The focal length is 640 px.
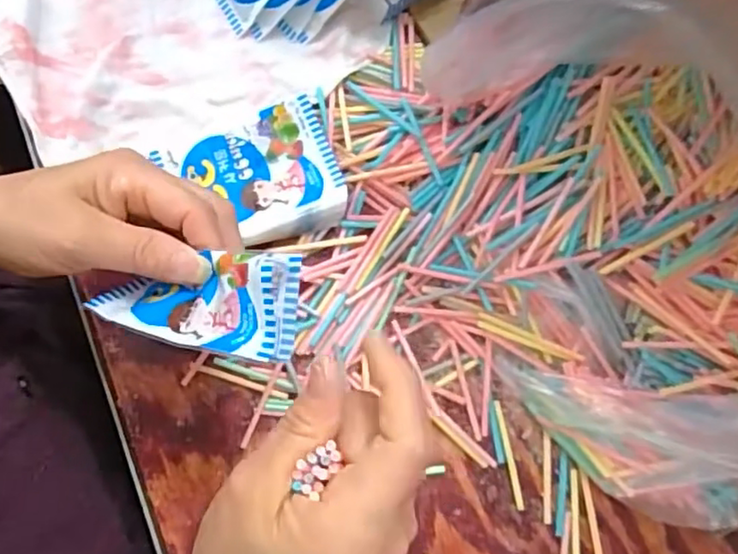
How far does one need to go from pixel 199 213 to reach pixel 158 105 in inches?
5.93

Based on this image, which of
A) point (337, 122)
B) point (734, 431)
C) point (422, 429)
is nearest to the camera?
point (422, 429)

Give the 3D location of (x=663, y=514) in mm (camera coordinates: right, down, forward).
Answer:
(158, 130, 380)

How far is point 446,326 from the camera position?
0.40 metres

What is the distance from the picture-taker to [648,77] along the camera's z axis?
1.314 ft

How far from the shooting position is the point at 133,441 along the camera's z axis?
1.184 feet

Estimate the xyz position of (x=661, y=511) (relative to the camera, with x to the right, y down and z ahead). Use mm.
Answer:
(158, 128, 382)

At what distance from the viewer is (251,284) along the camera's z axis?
0.839 feet

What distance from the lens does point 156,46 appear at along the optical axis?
1.337ft

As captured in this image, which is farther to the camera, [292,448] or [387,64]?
[387,64]

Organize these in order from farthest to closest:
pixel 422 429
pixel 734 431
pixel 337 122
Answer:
pixel 337 122 → pixel 734 431 → pixel 422 429

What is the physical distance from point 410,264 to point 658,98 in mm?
174

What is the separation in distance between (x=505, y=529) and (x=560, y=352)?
10.8 cm

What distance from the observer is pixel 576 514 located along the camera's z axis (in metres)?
0.40

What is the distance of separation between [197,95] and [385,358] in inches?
10.03

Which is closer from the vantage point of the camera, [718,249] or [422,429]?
[422,429]

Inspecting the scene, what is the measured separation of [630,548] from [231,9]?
416 mm

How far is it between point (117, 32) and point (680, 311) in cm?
38.9

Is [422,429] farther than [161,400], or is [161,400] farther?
[161,400]

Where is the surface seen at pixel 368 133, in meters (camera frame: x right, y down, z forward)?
(-0.002, -0.094, 0.419)

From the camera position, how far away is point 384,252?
40.1 centimetres

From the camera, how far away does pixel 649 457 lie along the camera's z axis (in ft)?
1.23

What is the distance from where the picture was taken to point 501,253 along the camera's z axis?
0.40 meters
